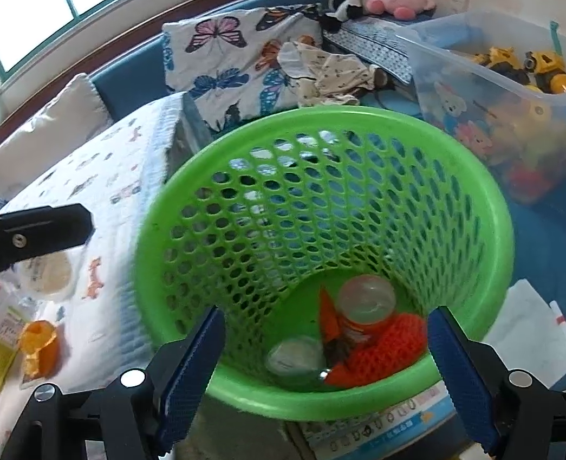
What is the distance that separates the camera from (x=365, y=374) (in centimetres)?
27.9

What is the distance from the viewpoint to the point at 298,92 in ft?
3.136

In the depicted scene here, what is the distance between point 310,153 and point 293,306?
207 mm

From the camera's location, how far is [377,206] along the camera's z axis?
0.349 m

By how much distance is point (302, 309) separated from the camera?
431mm

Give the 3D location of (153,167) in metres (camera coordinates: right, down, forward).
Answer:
(-0.155, -0.073, 0.371)

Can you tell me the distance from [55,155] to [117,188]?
38.53 inches

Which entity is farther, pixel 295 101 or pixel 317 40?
pixel 317 40

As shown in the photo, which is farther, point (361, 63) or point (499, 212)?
point (361, 63)

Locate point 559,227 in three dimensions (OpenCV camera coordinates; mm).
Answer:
(476, -1, 433)

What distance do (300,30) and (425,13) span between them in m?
0.444

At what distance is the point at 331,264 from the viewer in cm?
44.6

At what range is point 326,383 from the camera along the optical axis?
0.969 ft

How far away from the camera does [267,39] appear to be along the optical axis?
102.8cm

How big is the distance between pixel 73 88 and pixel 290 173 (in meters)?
1.149

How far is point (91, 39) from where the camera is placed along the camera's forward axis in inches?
57.59

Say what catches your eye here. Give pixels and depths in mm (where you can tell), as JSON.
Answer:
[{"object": "can-like lid", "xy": [366, 298], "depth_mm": 307}, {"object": "orange net bag", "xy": [377, 356]}, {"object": "clear cup", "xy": [293, 359]}]

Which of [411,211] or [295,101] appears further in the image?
[295,101]
